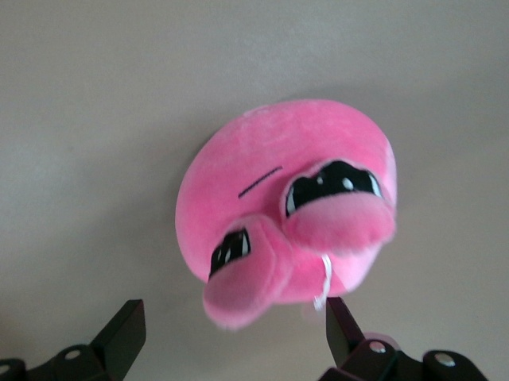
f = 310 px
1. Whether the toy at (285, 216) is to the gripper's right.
yes
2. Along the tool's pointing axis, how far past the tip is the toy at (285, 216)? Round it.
0.01 m
